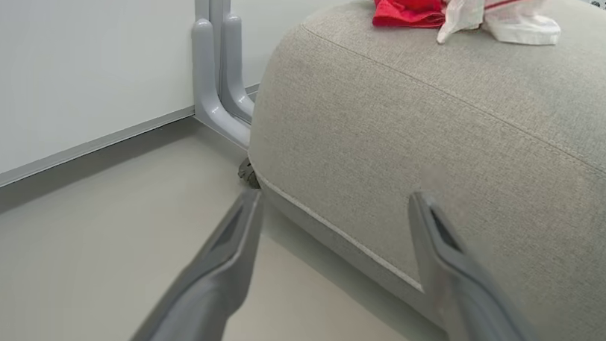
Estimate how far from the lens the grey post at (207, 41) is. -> 25.6 in.
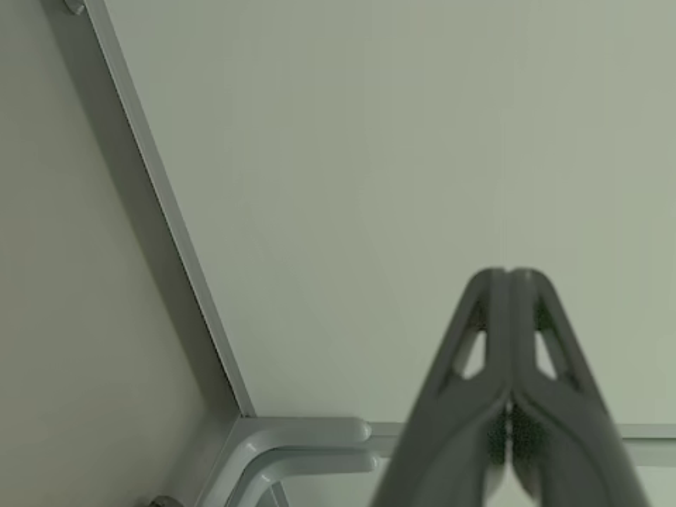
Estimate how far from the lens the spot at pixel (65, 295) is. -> 30.4 in.
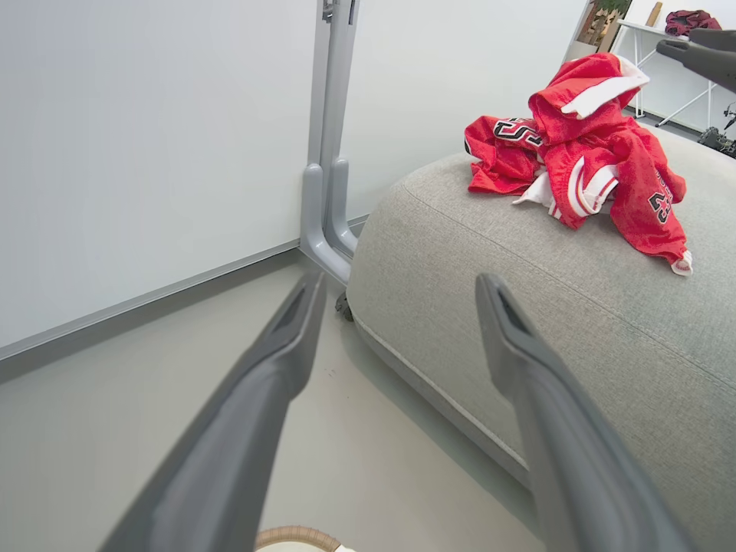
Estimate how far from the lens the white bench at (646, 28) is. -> 114.6 in.
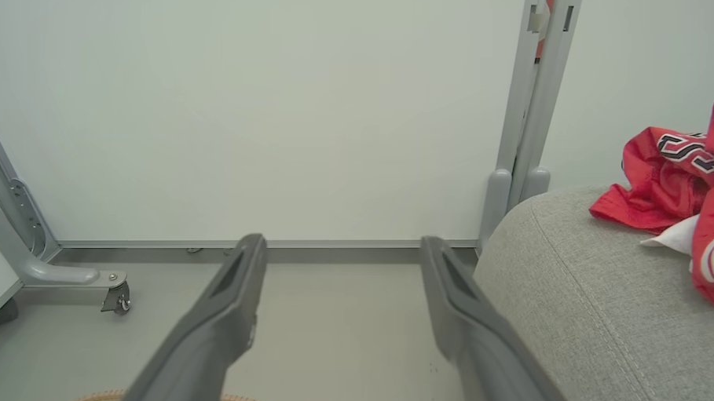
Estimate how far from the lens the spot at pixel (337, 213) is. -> 30.6 in.
